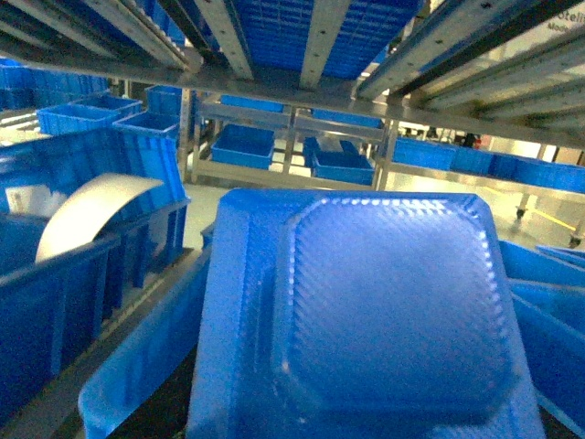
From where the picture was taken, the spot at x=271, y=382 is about 7 centimetres away.
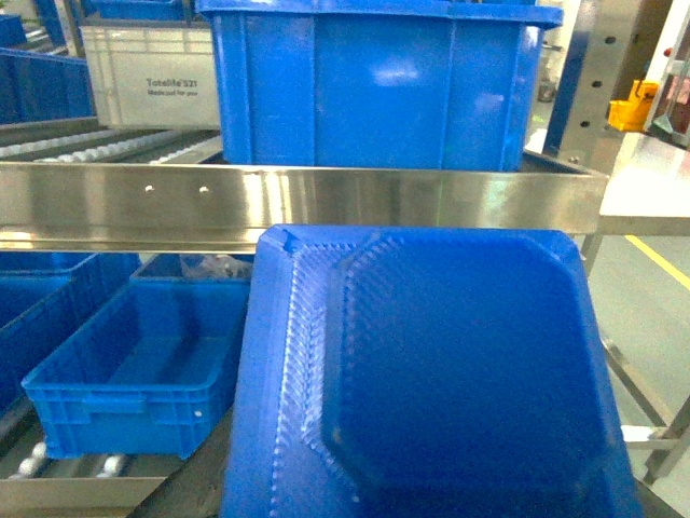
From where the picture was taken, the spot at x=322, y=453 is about 6 centimetres away.
